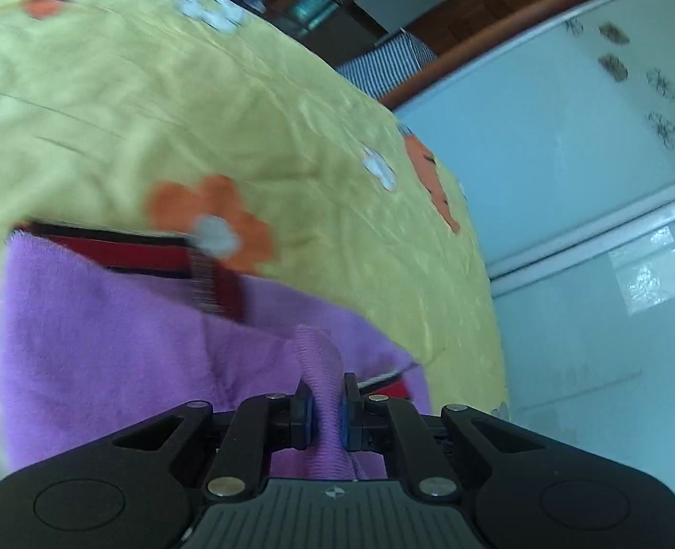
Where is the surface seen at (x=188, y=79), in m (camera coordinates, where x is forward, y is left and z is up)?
(0.256, 0.125, 0.169)

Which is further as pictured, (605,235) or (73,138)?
(605,235)

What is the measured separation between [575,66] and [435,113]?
53.2 centimetres

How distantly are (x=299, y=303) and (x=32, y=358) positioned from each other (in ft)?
0.578

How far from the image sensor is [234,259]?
230 millimetres

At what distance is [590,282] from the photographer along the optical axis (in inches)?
25.32

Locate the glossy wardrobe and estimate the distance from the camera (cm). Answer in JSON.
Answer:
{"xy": [604, 215], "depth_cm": 66.5}

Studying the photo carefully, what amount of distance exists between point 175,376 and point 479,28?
215.6cm

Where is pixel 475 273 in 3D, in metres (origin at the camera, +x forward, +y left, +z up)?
(0.550, -0.221, 0.004)

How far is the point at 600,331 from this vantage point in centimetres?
60.3

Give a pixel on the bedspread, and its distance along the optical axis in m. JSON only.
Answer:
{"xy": [145, 94], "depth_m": 0.218}

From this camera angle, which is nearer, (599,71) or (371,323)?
(371,323)

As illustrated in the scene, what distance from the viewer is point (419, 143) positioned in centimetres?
59.6

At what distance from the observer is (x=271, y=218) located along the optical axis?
0.886ft

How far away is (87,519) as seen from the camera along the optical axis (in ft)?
0.134

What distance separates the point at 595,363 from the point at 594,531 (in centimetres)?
75.3

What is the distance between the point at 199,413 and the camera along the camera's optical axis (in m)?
0.082

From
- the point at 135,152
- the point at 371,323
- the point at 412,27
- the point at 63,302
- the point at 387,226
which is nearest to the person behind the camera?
the point at 63,302

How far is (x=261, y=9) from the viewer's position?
1625 millimetres
